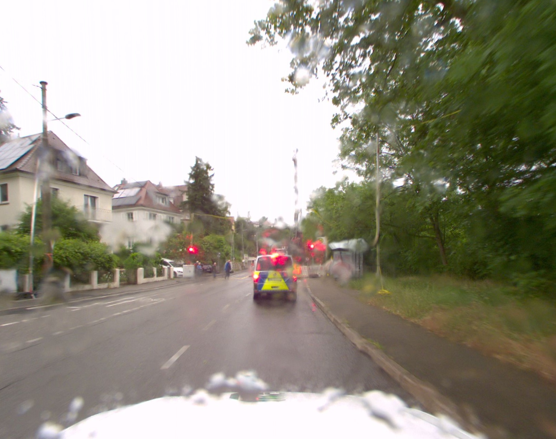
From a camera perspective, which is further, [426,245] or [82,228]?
[426,245]

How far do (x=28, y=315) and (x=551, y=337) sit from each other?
11661 mm

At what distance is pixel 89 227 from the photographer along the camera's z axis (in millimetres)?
23405

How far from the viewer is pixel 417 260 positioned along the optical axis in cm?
2214

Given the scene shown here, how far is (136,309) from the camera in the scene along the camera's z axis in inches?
401

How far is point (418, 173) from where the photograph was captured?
284 inches

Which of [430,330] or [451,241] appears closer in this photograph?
[430,330]

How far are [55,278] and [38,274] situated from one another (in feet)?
5.13

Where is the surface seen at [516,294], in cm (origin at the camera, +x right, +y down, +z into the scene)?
(410, 131, 608)

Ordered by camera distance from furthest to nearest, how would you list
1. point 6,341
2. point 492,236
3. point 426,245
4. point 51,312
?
point 426,245 > point 51,312 > point 492,236 > point 6,341

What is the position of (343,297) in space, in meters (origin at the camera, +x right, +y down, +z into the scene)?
(2.61, 3.14, 13.64)

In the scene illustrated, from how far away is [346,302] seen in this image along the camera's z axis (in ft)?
38.1

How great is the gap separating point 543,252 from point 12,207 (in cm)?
2916

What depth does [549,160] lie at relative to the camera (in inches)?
222

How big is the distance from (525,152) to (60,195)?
96.9 feet

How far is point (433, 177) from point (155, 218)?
4333 cm

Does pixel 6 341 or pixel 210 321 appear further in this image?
pixel 210 321

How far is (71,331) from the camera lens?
685cm

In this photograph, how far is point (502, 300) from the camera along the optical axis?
6487 millimetres

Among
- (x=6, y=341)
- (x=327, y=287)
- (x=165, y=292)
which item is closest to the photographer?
(x=6, y=341)

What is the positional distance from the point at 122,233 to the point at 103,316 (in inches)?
1419

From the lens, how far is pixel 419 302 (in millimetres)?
9748

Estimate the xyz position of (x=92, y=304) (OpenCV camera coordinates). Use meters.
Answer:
(-6.77, 3.04, 11.46)
